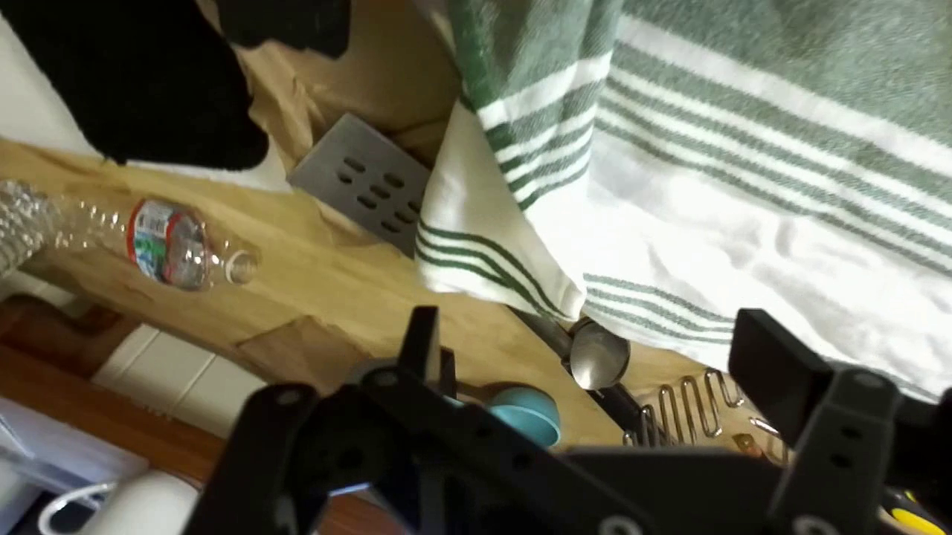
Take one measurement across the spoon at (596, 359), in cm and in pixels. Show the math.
True span: about 4.4 cm
Edge pixels: (572, 345), (622, 375)
Apparent span = sqrt((622 - 572)^2 + (375 - 345)^2) = 58 px
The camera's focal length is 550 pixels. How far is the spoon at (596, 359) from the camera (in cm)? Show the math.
Depth = focal length * true span / apparent span = 550 * 4.4 / 58 = 41.7 cm
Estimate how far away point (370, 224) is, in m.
0.388
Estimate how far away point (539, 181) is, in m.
0.282
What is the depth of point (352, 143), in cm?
32.7
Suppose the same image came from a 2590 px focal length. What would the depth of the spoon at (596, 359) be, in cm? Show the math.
Depth = focal length * true span / apparent span = 2590 * 4.4 / 58 = 196.5 cm
